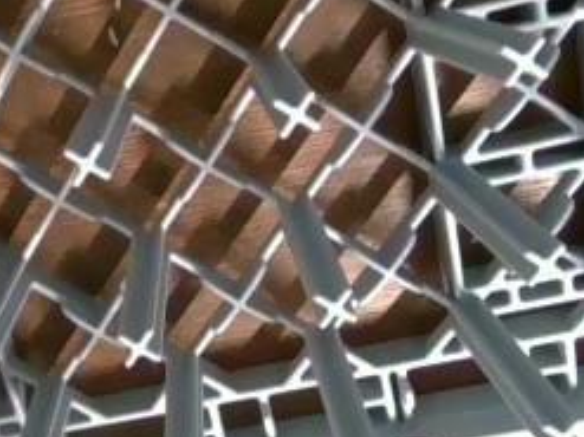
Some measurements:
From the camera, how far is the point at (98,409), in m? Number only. 0.298
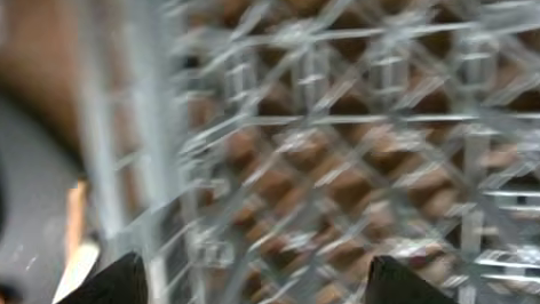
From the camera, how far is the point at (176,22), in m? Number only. 0.255
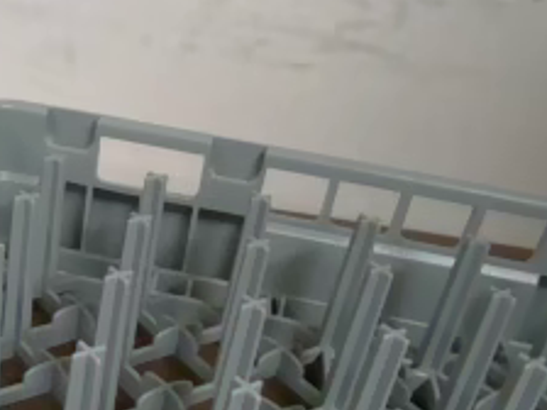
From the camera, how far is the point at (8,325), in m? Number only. 0.369
